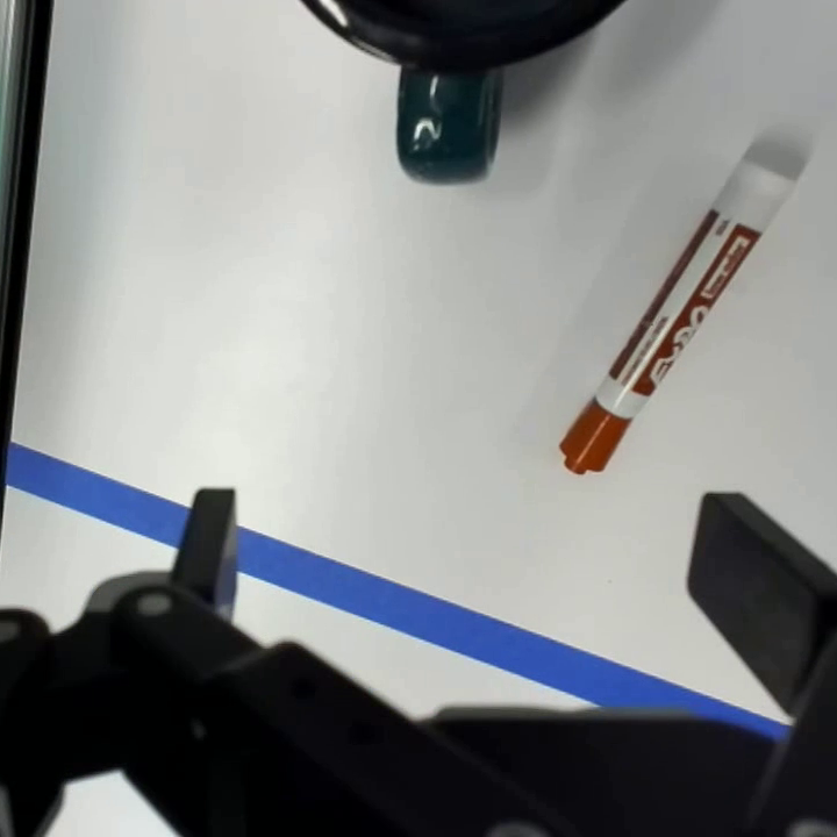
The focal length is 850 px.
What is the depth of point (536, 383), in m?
0.324
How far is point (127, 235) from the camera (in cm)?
34.6
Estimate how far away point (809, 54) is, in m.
0.264
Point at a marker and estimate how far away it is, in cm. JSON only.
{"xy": [743, 210], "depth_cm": 27.2}
